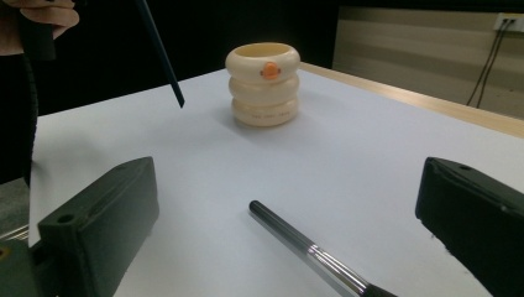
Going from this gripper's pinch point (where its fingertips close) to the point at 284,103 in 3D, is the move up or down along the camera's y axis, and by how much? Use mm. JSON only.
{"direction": "up", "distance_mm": 71}

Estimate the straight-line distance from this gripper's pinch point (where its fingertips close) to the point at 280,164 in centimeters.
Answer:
19.9

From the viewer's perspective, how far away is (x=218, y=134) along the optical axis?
0.380 meters

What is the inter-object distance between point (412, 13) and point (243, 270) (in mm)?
1503

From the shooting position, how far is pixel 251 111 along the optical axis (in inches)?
14.58

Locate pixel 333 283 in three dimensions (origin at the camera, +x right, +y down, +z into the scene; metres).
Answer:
(0.051, 0.096, 0.190)

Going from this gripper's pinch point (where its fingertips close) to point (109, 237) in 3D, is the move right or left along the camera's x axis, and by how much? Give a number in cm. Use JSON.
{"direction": "left", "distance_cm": 4.3}

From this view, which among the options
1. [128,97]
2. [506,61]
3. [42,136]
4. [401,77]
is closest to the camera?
[42,136]

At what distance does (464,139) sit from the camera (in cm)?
32.5

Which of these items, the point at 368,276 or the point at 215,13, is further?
the point at 215,13

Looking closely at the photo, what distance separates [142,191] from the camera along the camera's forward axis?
0.235ft

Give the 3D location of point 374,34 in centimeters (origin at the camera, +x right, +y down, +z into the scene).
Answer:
(62.0, -62.2, 144.9)

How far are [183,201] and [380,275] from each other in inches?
7.34

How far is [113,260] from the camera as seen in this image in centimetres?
6.2

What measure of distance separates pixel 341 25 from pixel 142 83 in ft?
4.006

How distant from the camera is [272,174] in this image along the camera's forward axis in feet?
0.967

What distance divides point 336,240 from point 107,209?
0.649 ft

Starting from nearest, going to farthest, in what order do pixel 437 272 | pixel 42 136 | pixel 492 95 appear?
1. pixel 437 272
2. pixel 42 136
3. pixel 492 95

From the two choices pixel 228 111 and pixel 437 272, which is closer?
pixel 437 272

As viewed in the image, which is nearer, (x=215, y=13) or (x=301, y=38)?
(x=215, y=13)

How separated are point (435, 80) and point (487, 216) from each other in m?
1.528

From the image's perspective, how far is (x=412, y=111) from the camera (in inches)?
15.44

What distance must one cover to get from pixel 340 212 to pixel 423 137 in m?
0.175

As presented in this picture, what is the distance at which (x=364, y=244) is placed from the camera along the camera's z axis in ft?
0.702

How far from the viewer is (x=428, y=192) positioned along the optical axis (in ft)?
0.268

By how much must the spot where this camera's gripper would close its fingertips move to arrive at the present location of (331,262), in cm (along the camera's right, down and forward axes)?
(4.2, 7.3, 8.1)

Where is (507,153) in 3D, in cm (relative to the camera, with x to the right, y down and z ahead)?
(27.6, 0.5, 29.8)
